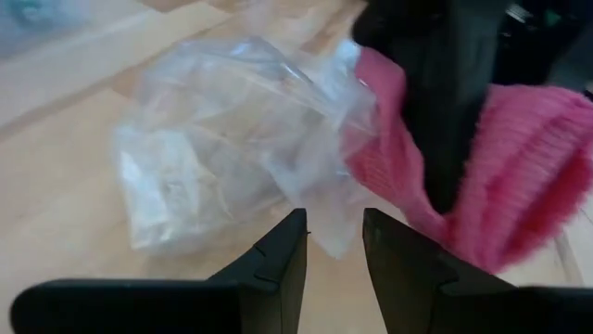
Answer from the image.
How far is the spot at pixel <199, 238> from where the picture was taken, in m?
0.138 m.
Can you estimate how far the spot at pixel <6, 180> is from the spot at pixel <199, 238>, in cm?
8.8 cm.
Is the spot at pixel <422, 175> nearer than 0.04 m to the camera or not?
No.
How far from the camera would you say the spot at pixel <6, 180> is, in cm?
13.1 cm.
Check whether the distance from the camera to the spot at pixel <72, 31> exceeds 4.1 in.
Yes.
